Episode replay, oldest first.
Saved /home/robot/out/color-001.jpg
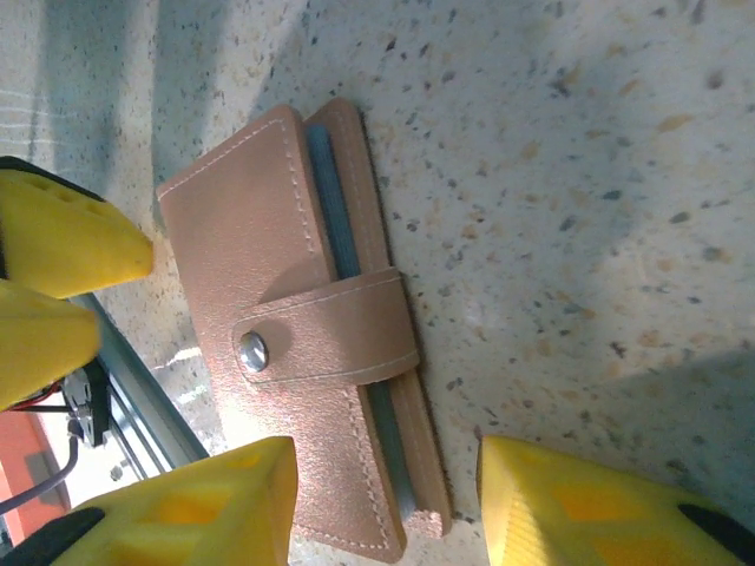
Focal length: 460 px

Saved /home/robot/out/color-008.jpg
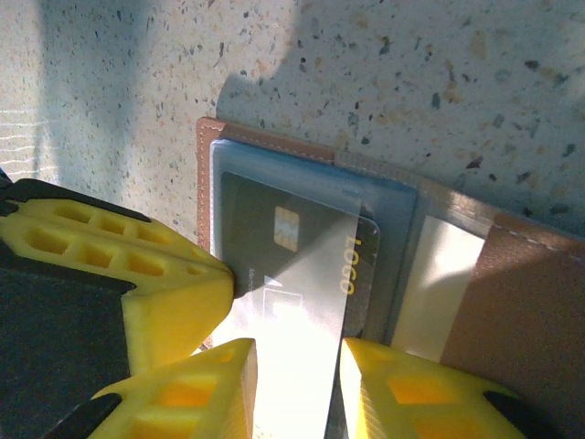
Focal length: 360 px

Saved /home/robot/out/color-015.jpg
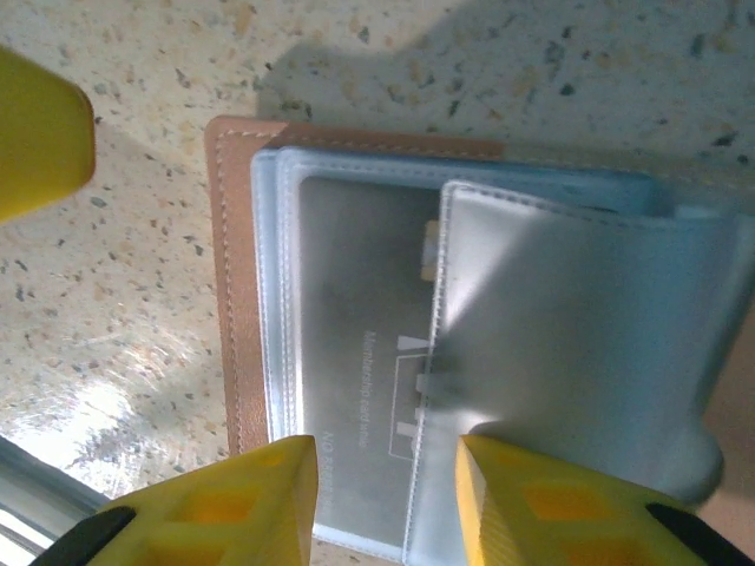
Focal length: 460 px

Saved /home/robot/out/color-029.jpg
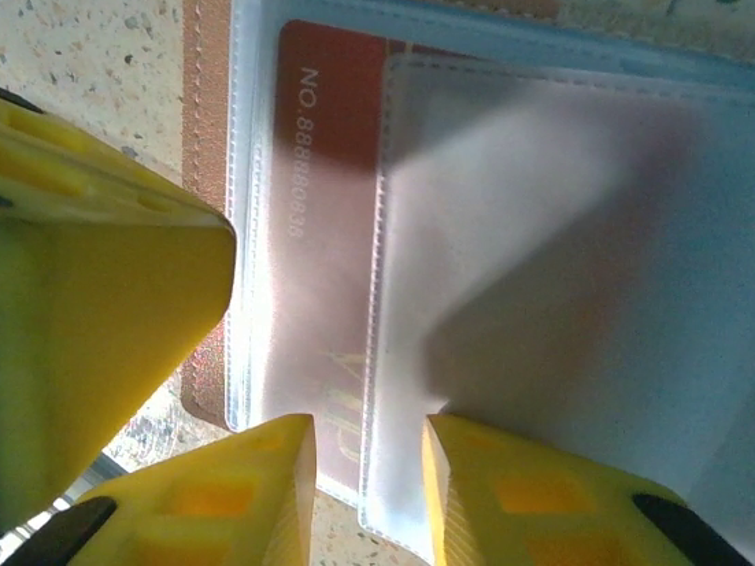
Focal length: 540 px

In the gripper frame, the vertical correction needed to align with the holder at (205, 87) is 5.4 centimetres up.
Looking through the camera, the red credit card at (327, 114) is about 8.2 centimetres away.
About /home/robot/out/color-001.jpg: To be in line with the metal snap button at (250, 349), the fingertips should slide 3.3 centimetres to the left.
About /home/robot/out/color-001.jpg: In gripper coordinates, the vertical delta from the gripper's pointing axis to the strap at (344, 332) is 2.2 centimetres up.
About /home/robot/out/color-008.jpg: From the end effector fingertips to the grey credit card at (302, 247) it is 2.8 centimetres.
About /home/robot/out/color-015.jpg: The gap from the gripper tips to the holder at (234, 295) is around 5.2 centimetres.
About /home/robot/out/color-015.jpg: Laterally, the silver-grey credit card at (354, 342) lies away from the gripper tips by 0.6 centimetres to the left.
